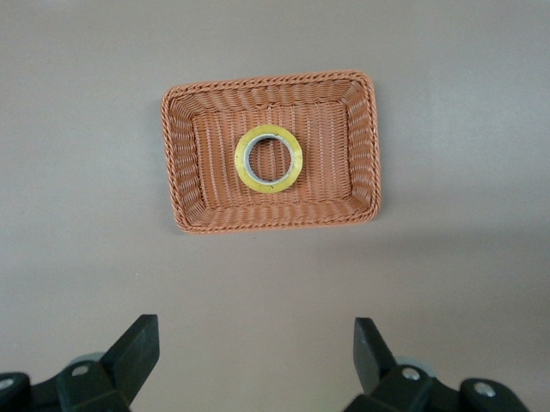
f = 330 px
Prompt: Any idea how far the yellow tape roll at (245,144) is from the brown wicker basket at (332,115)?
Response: Around 16.3 centimetres.

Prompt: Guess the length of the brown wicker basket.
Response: Around 34.4 centimetres.

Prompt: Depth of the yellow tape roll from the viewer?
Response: Around 54.9 centimetres.

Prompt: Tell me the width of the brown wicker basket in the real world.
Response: Around 24.4 centimetres.

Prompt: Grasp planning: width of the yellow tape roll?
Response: Around 11.2 centimetres.

